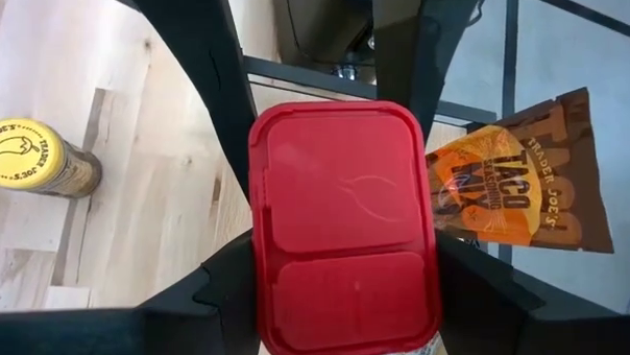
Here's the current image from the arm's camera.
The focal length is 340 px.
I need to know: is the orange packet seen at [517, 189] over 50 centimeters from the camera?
No.
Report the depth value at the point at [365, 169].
8.2 centimeters.
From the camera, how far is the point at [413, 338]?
Estimated at 8.5 centimeters.
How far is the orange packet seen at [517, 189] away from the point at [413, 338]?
About 15.1 centimeters, straight-line.
